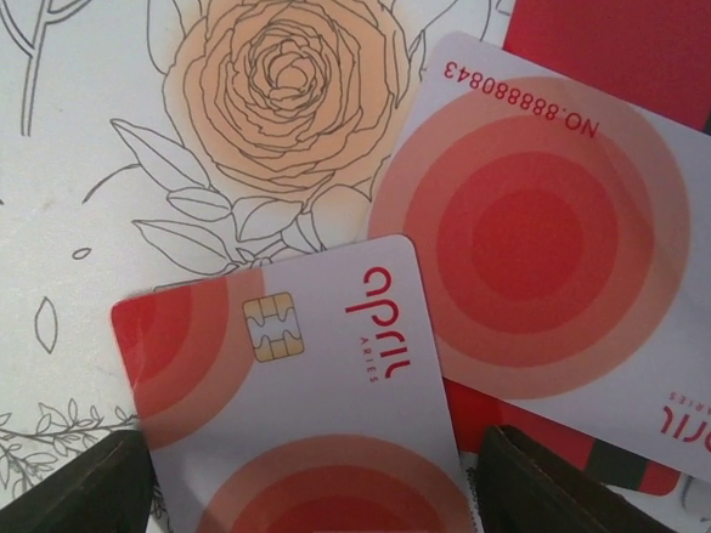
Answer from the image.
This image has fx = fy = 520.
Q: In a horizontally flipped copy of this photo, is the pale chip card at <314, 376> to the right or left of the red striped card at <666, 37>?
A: Right.
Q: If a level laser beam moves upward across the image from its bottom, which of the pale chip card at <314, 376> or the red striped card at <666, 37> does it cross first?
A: The pale chip card.
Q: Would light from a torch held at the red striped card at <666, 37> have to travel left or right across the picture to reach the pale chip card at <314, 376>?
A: Left.
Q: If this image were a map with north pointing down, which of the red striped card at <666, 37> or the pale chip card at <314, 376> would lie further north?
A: The pale chip card.
